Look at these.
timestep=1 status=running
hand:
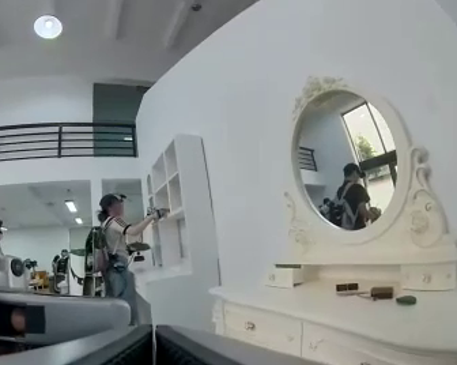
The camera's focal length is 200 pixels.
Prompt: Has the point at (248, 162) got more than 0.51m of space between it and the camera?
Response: Yes.

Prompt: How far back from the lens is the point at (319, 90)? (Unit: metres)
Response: 0.74

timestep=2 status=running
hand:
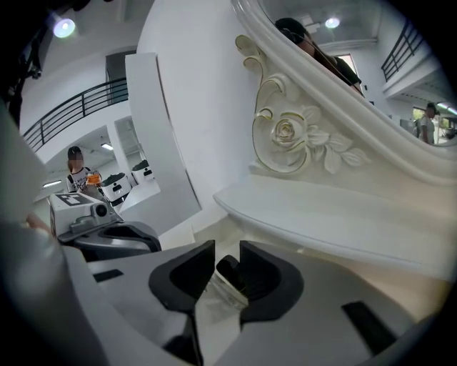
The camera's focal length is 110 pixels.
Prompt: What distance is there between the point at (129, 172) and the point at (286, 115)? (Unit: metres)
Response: 2.67

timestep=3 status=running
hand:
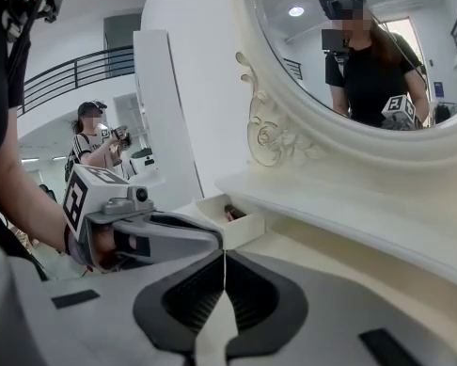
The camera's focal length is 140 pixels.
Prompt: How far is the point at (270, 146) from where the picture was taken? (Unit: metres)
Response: 0.32

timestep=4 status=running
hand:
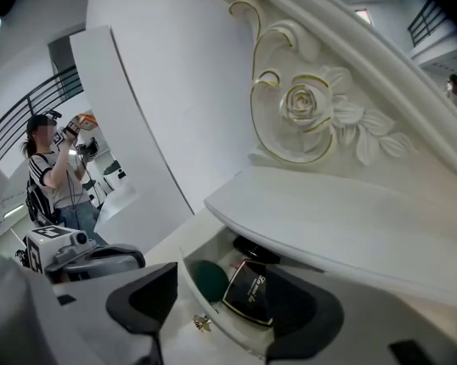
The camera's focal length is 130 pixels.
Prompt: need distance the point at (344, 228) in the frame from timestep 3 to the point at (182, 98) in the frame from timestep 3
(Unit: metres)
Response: 1.03

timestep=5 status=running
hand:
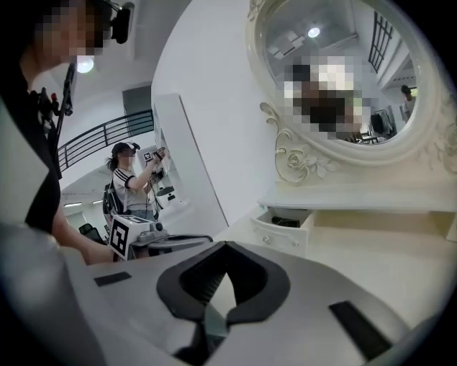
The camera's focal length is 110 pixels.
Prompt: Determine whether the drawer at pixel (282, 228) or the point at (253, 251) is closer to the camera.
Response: point at (253, 251)

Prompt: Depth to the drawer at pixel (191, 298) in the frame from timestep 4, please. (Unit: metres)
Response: 0.15

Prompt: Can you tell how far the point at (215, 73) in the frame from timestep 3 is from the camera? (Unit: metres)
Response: 0.46

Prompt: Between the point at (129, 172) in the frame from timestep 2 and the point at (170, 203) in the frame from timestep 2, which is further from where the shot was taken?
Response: point at (129, 172) in the frame from timestep 2

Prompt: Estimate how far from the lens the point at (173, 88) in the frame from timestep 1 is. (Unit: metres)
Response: 1.93

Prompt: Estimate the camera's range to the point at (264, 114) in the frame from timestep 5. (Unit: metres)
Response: 0.34

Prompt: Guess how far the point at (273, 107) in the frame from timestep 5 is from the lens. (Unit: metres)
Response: 0.30

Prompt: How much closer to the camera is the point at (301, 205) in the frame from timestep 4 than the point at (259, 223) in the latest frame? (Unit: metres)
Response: 0.14

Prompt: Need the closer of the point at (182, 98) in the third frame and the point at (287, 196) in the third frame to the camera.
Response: point at (287, 196) in the third frame

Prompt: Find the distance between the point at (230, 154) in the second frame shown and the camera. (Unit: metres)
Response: 0.36

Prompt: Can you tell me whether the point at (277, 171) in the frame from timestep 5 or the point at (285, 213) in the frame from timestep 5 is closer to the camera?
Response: point at (285, 213) in the frame from timestep 5

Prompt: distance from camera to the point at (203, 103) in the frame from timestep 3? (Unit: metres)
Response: 0.62

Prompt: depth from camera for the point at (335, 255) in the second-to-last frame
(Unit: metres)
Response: 0.07

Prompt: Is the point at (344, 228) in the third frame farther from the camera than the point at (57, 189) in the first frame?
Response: No.

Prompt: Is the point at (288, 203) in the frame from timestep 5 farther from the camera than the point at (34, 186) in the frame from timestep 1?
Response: No.

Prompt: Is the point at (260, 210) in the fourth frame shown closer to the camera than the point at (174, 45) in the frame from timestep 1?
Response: Yes.

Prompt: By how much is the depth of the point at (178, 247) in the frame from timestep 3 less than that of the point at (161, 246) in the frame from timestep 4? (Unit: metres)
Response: 0.15

